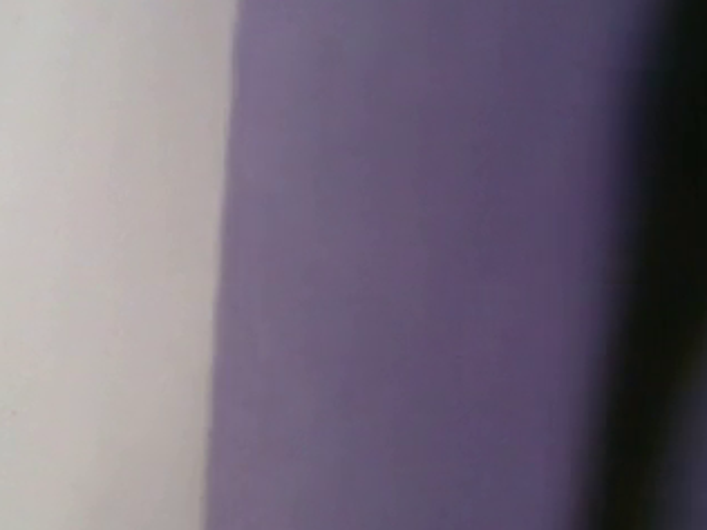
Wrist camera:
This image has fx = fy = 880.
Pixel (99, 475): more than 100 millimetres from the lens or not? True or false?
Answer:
True.
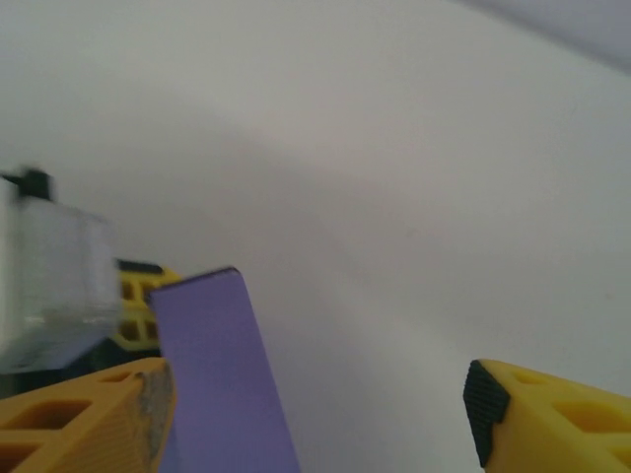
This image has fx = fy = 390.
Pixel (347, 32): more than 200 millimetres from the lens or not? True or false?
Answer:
True.
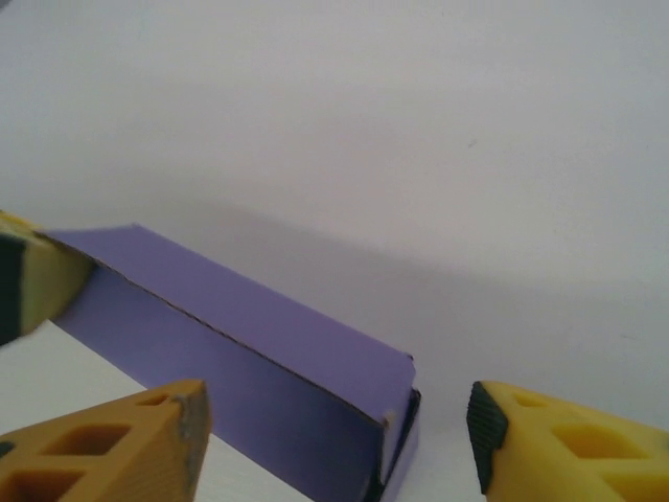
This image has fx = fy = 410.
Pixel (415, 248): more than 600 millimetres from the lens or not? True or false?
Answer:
False.
